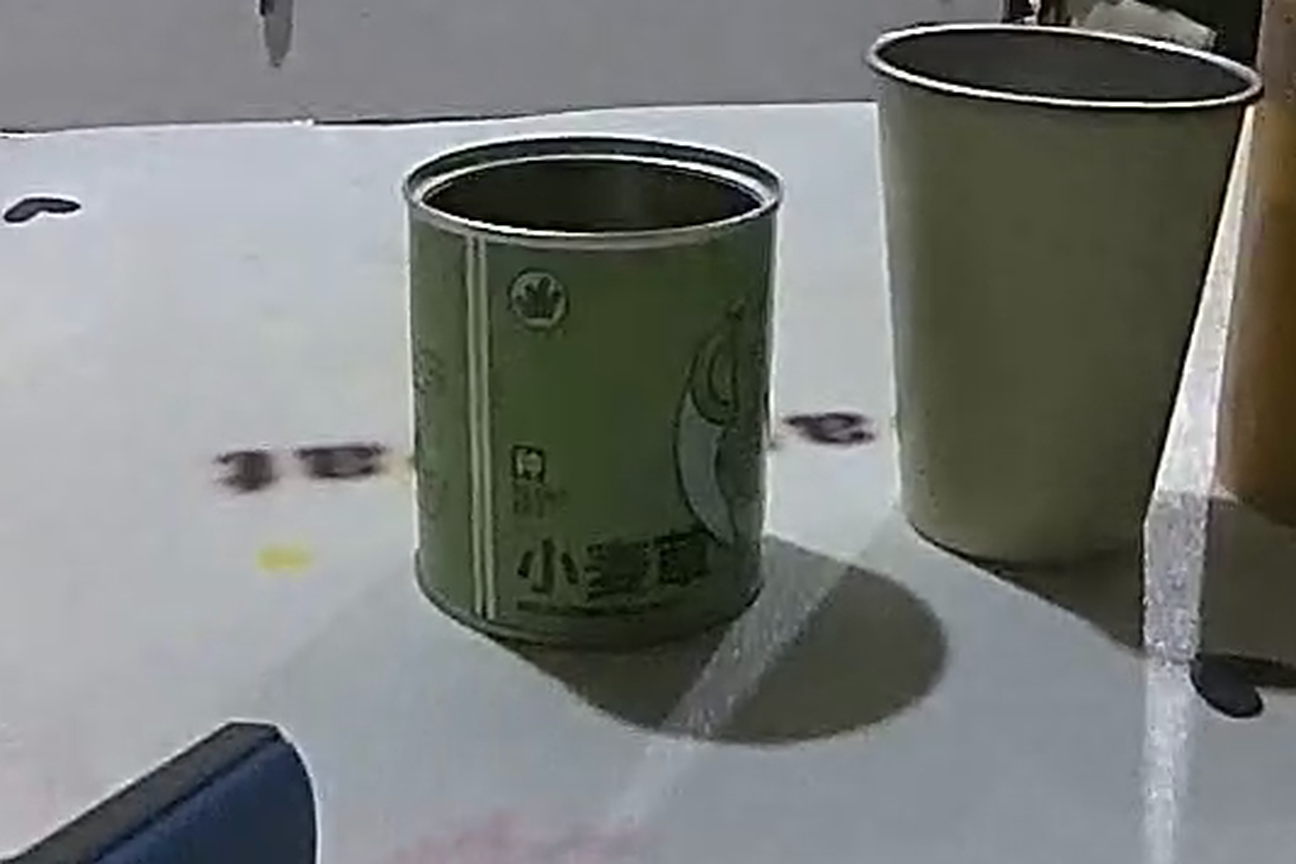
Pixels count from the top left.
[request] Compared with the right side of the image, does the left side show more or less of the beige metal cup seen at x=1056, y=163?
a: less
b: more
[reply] a
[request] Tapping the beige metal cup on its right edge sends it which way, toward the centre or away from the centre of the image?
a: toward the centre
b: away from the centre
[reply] a
